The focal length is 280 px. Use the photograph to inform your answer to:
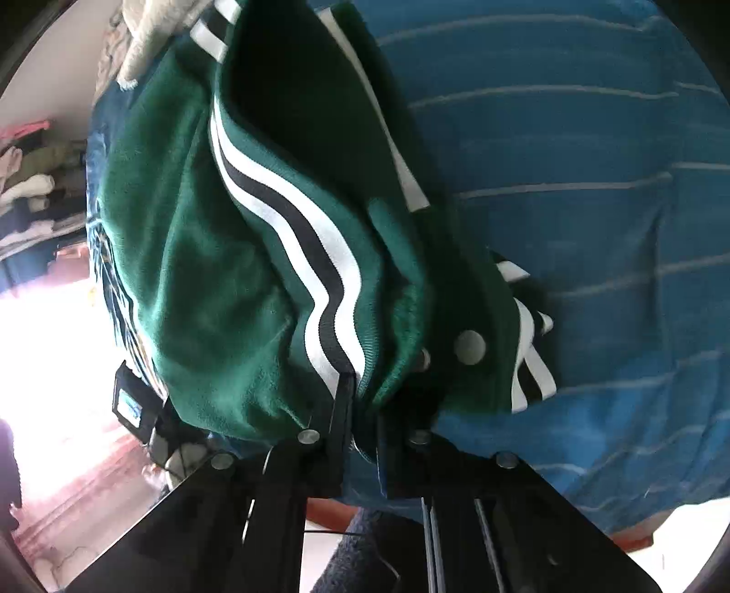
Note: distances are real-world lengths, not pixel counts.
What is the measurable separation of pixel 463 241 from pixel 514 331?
0.053 m

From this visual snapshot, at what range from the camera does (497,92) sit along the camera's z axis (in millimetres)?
97

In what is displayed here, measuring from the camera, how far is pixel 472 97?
0.104 m

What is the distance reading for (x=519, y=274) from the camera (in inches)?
5.18

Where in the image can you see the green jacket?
(219, 256)

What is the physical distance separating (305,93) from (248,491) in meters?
0.179

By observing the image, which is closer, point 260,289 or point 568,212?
point 568,212

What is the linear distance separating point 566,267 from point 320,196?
0.131m

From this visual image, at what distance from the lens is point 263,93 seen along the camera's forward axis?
0.119 m

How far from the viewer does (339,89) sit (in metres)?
0.115

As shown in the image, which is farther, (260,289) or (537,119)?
(260,289)

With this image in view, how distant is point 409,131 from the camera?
0.124 m

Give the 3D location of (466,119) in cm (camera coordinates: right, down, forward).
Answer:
(5.4, -9.6, 11.1)

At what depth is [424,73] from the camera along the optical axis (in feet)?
0.349

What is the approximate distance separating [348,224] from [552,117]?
0.123 metres

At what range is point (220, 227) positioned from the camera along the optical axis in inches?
5.72

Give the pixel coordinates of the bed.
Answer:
[592,183]

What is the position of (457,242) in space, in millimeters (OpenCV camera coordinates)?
(47, -32, 128)
